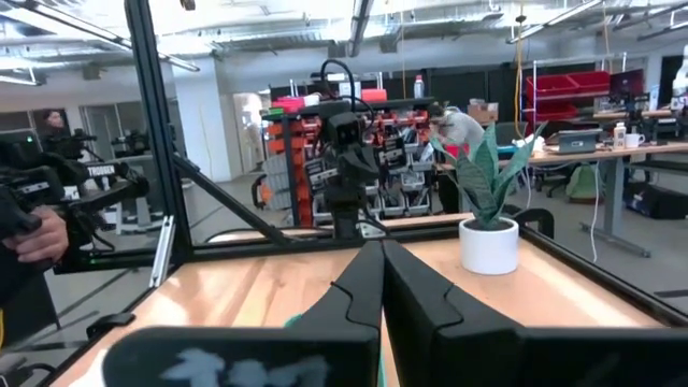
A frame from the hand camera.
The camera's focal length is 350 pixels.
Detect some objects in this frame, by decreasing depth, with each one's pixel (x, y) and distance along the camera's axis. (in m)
red storage bin: [546, 112], 3.745 m
red storage bin: [548, 86], 3.713 m
red storage bin: [596, 83], 3.698 m
cardboard box: [482, 112], 3.584 m
green backpack: [582, 185], 3.520 m
computer monitor: [630, 82], 3.488 m
black bag: [643, 198], 3.131 m
white bottle: [619, 131], 2.343 m
white mug: [631, 140], 2.304 m
potted plant: [488, 240], 0.563 m

